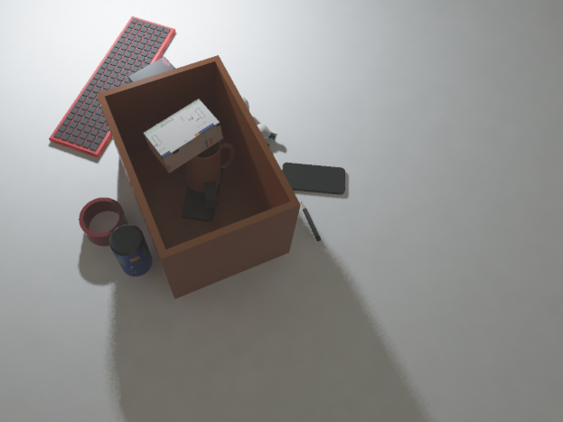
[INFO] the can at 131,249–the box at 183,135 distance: 24.4cm
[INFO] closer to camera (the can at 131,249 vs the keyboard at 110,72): the can
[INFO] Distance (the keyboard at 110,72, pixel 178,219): 44.7cm
